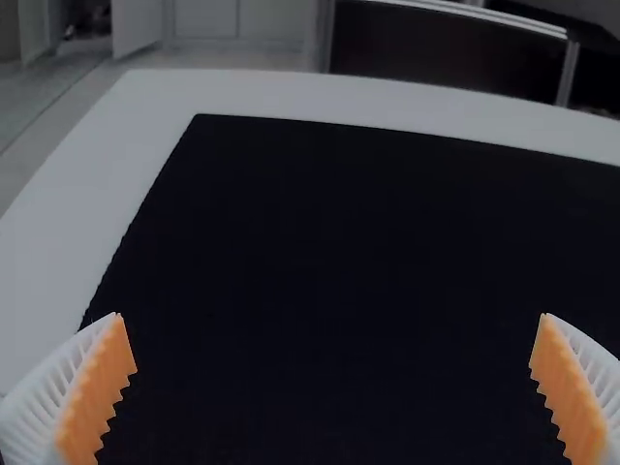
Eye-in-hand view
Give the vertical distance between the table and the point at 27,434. The point at 27,434 is 0.274 meters above the table.
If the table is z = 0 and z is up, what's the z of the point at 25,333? The point at 25,333 is 0.000 meters above the table.
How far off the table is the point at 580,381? Relative to the table, the height of the point at 580,381 is 0.280 meters.
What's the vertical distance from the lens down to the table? The camera is 0.352 meters above the table.
